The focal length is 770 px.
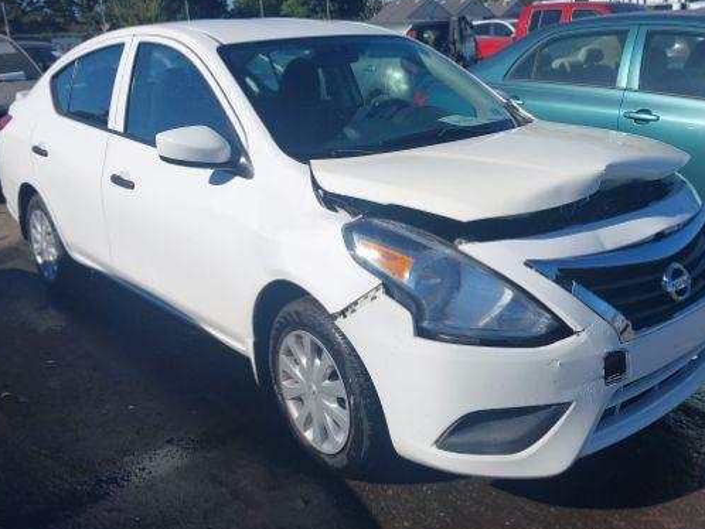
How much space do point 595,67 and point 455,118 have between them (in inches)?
94.2

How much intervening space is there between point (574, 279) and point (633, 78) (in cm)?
336

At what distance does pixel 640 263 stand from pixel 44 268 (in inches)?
158

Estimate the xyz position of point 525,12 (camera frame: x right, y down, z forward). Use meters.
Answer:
(3.59, -5.23, 15.83)

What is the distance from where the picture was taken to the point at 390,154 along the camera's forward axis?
10.3 ft

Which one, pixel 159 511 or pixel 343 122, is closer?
pixel 159 511

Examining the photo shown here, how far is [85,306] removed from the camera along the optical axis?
5032mm

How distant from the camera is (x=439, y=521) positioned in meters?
2.73

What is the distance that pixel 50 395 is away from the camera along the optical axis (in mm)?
3849

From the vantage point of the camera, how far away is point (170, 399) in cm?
373

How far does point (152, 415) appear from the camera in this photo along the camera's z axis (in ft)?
11.8

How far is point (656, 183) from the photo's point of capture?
303 centimetres

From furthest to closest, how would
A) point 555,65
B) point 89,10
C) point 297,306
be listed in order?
point 89,10 → point 555,65 → point 297,306

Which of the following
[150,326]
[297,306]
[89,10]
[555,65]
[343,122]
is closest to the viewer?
[297,306]

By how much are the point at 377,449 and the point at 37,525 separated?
1.27m

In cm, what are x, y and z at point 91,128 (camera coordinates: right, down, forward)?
(-145, -76, 429)

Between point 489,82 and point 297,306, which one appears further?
point 489,82

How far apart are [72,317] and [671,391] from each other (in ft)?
11.7

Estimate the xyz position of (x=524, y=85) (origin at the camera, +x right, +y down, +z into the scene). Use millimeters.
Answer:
(1337, -1392, 5951)

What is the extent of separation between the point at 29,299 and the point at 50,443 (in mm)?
2101

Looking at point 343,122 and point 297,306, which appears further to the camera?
point 343,122

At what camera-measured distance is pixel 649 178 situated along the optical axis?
9.54 ft

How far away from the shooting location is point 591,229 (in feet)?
8.51
